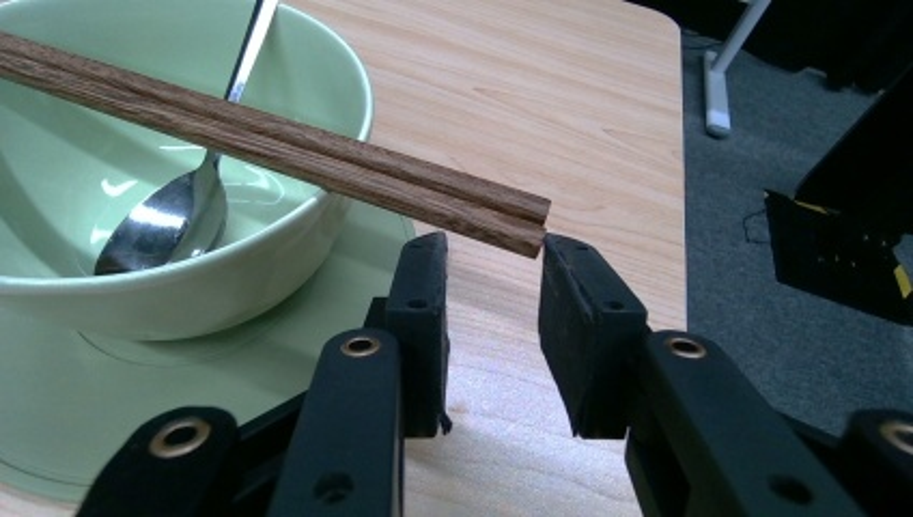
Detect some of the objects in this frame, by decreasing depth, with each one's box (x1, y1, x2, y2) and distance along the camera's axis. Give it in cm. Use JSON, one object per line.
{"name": "white metal leg", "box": [702, 0, 771, 138], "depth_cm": 148.0}
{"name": "light green bowl", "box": [0, 0, 373, 340], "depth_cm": 15.5}
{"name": "silver metal spoon", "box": [95, 0, 278, 276], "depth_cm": 14.4}
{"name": "light green plate", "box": [0, 202, 413, 502], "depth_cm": 13.6}
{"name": "brown wooden chopstick", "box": [0, 32, 549, 256], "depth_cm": 10.5}

